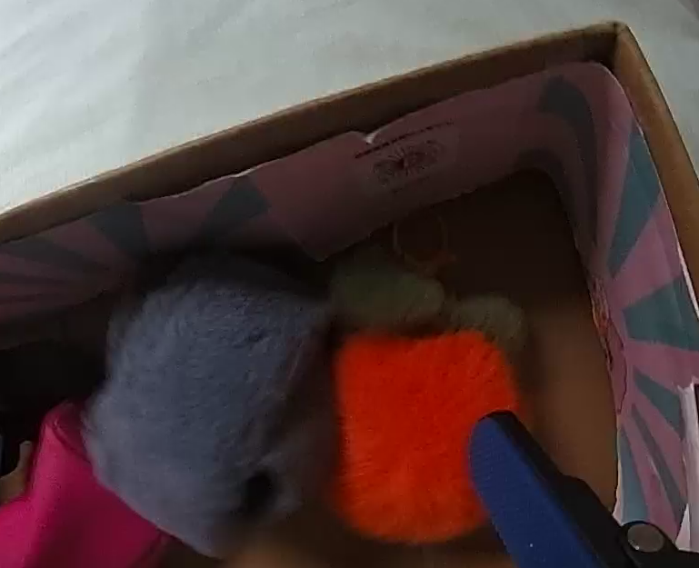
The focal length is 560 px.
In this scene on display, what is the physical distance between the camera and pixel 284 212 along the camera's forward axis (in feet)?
0.54

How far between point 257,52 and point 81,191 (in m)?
0.13

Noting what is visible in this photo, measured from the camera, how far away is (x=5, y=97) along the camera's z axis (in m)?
0.25

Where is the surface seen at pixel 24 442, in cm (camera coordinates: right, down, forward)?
(-13.9, 7.3, 20.8)

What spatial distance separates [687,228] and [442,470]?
0.09 meters

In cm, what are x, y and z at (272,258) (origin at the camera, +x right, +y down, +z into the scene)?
(-2.8, -0.9, 20.2)

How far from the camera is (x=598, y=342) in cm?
19.3

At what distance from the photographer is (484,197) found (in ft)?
0.66

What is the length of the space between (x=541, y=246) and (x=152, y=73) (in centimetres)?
18.4

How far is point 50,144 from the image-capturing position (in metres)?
0.24

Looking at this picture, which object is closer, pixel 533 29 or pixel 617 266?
pixel 617 266

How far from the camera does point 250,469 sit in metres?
0.14

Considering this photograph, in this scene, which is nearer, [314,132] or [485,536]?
[314,132]

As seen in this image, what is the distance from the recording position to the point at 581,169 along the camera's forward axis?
0.549 ft

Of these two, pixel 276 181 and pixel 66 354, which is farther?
pixel 66 354

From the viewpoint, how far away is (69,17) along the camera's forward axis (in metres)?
0.24

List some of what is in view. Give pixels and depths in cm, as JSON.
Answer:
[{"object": "magenta pouch", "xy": [56, 555], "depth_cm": 17.0}, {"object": "orange plush", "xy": [417, 438], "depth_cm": 15.3}, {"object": "cardboard box", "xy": [674, 145], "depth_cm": 10.8}, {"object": "grey plush", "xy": [210, 412], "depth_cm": 14.2}]
